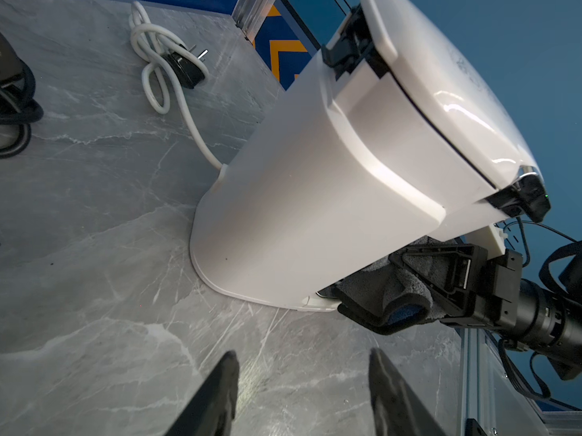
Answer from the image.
Estimate how far from the lens the surface at (366, 30) is. Measure in cm. Roughly is fine. Write numbers in words. -> Twelve centimetres.
Estimate how far from the lens the white coffee machine at (325, 194) is. Measure in cm. Roughly is fine. Write numbers in words. -> Fifteen centimetres.
Estimate how far from the lens the surface at (87, 308) is. Measure in cm. Roughly is fine. Write numbers in words. -> Twenty centimetres.
Estimate how far from the lens the surface at (556, 11) is. Measure in cm. Roughly is fine. Write numbers in words. -> Thirty-three centimetres.
